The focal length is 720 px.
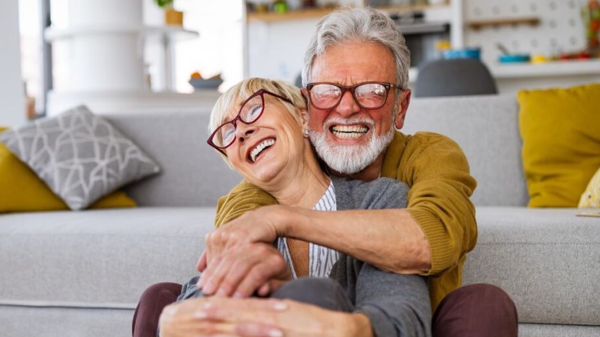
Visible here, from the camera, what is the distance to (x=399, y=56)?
1.57 meters

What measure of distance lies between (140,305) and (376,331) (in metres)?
0.55

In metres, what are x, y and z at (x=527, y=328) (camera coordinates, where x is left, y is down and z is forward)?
(-0.61, 0.43, 1.91)

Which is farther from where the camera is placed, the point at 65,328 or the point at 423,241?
the point at 65,328

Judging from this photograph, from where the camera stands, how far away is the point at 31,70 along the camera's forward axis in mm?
6348

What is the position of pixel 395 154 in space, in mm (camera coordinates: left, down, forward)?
(-209, -31, 1590)

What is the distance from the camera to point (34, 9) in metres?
6.20

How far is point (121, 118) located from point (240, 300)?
2.21m

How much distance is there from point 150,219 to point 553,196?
4.48 feet

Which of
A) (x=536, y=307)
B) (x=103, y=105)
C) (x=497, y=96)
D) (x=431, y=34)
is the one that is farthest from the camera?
(x=431, y=34)

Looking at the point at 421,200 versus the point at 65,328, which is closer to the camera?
the point at 421,200

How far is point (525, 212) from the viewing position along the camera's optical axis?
227 cm

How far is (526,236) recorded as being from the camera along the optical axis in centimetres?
193

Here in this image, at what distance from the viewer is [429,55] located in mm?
6798

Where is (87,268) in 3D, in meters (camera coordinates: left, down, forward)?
(0.65, 0.30, 2.21)

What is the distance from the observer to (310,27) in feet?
24.3

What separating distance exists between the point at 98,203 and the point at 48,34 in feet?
8.30

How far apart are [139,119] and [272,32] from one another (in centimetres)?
464

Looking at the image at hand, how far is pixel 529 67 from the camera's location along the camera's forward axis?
6025 mm

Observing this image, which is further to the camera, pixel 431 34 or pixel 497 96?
pixel 431 34

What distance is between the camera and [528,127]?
2561 mm

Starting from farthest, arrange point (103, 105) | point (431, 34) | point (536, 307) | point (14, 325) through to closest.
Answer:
point (431, 34)
point (103, 105)
point (14, 325)
point (536, 307)

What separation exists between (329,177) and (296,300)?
54cm
